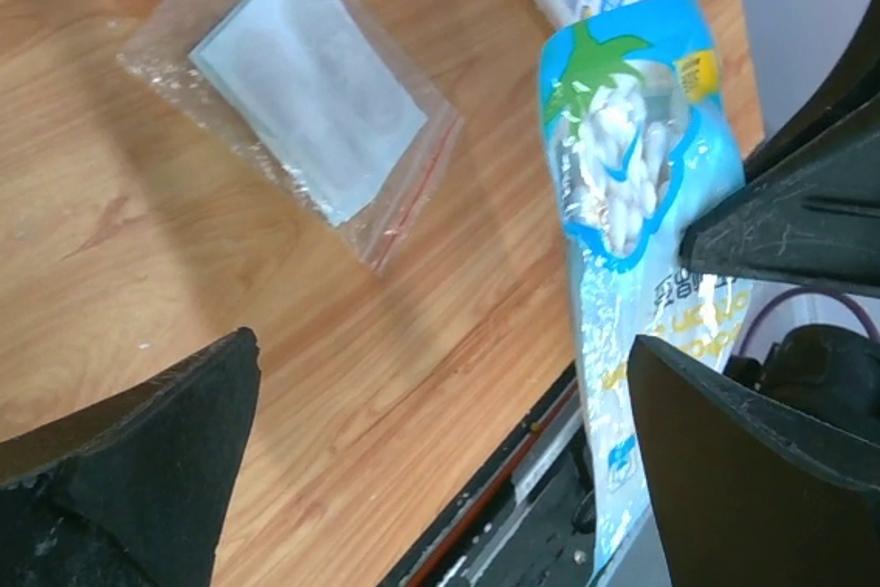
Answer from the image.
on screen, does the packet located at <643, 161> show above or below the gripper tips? above
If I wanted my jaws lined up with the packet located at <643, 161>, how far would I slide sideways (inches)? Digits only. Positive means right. 2
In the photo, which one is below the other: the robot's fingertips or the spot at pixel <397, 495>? the spot at pixel <397, 495>
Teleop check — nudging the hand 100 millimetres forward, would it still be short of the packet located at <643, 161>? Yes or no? no
